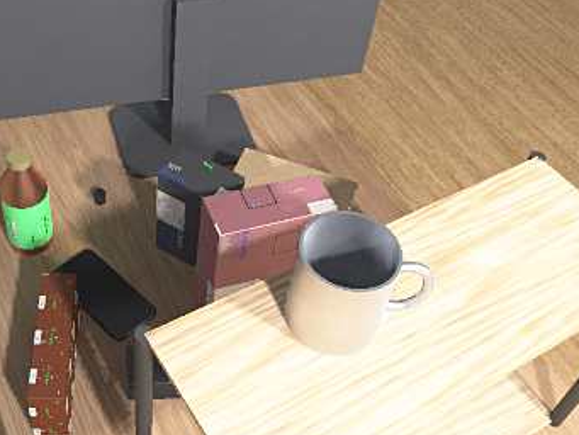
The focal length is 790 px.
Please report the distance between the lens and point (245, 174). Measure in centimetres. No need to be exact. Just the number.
117
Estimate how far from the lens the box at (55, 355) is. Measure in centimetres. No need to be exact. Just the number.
90
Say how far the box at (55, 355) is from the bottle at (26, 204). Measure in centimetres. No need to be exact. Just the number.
23
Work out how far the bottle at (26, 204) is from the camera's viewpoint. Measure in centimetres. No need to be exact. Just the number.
102
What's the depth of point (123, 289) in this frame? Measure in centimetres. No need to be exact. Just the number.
107
